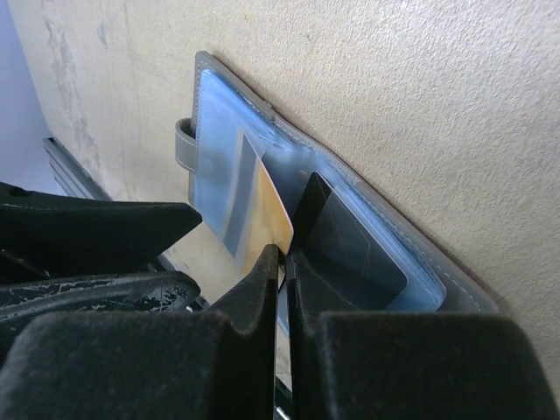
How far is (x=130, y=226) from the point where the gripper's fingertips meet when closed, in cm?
7.4

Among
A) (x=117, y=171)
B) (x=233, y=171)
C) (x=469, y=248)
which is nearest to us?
(x=469, y=248)

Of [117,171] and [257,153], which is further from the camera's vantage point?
[117,171]

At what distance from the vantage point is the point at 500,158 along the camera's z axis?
0.088m

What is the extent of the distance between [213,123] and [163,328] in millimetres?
140

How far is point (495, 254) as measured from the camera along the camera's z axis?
9.7 cm

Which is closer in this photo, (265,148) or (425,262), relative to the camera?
(425,262)

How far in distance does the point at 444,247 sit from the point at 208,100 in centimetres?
11.6

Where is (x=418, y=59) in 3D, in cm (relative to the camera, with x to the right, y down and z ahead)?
(3.7, -4.3, 9.4)

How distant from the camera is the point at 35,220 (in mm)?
150

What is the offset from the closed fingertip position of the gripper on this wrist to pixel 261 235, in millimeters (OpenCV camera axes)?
(-11, -6, 16)

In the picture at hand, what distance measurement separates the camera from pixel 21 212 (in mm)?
147

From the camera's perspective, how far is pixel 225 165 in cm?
17.0

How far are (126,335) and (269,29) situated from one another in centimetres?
12.8

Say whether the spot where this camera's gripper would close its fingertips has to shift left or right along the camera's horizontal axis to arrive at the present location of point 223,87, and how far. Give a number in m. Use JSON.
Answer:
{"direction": "left", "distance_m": 0.025}

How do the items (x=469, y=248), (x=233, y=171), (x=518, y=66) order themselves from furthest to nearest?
1. (x=233, y=171)
2. (x=469, y=248)
3. (x=518, y=66)

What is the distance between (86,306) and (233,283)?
0.120m

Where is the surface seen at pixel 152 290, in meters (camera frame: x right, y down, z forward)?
(-0.047, 0.027, 0.121)

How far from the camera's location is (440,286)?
0.107 meters

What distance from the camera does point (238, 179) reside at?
165mm

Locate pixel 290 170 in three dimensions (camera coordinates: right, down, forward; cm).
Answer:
(0.2, -1.8, 13.8)

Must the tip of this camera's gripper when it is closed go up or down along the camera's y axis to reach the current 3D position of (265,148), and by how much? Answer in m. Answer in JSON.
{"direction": "up", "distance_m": 0.043}

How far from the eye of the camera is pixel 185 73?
185mm

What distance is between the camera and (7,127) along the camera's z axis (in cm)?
52.7

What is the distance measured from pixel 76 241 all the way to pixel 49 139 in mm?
535

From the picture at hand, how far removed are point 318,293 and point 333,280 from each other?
57mm
